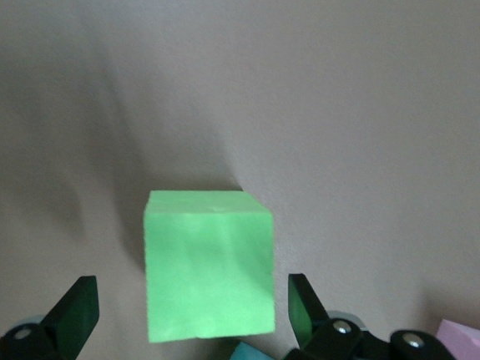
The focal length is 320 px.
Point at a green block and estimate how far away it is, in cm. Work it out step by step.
Position in the image: (209, 239)
Endpoints: (146, 266), (272, 263)
Span in pixels = √((272 - 146)² + (266 - 263)²) = 126 px
Actual span ≈ 5.7 cm
Distance = focal length · actual span / span in pixels = 320 · 5.7 / 126 = 14.5 cm
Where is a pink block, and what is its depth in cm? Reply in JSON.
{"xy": [460, 338], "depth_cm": 22.3}
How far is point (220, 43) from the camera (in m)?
0.200
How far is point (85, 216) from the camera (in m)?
0.194
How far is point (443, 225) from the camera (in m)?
0.233
